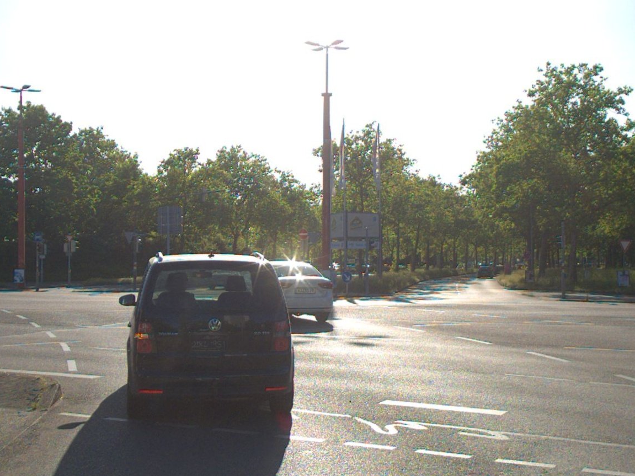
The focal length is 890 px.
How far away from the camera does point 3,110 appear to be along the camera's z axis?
76.4 meters

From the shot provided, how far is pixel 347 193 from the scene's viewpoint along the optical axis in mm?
63575

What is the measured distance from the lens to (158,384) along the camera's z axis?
26.6 ft

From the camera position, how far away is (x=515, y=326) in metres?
20.5

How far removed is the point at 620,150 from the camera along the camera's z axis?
54986 millimetres

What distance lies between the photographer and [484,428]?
853cm

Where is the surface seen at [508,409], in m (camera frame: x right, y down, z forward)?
(2.08, 1.78, 9.62)

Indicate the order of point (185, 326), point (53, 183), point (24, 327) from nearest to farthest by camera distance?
point (185, 326) < point (24, 327) < point (53, 183)

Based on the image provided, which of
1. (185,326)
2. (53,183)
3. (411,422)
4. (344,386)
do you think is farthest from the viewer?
(53,183)

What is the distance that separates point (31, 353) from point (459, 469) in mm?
10691

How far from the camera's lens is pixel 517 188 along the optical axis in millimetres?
63462

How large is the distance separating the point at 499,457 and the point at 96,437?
3569 millimetres

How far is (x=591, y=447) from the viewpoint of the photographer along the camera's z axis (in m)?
7.63

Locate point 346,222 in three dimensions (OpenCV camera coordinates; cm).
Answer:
(180, -94, 5506)

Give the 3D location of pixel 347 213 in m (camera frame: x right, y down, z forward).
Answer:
(2.05, -1.59, 61.36)

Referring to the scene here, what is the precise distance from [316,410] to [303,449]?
2.12 metres

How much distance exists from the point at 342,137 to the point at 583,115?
15155 millimetres

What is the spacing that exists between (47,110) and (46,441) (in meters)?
72.3

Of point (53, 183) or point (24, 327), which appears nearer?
point (24, 327)

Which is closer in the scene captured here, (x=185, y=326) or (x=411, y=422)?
(x=185, y=326)

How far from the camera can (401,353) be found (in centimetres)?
1490

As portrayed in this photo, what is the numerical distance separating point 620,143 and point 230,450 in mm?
52034
